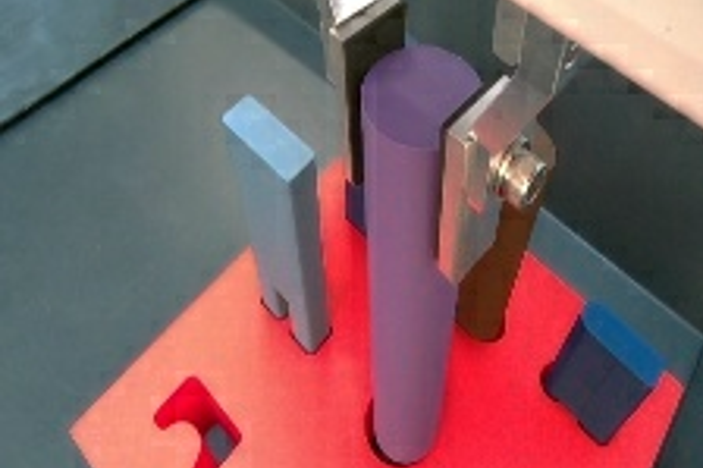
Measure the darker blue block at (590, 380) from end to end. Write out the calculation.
True size: about 4.7 cm
Edge pixels: (568, 407), (632, 334)
Size in the image = sqrt((632 - 568)^2 + (407 - 334)^2) = 97 px
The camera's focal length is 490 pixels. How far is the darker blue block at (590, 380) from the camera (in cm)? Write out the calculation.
Distance from the camera = focal length * true size / size in the image = 490 * 4.7 / 97 = 23.7 cm
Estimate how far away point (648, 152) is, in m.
0.305
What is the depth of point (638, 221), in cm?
33.4
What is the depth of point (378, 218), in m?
0.140
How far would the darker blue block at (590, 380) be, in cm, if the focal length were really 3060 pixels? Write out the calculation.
Distance from the camera = focal length * true size / size in the image = 3060 * 4.7 / 97 = 148.3 cm
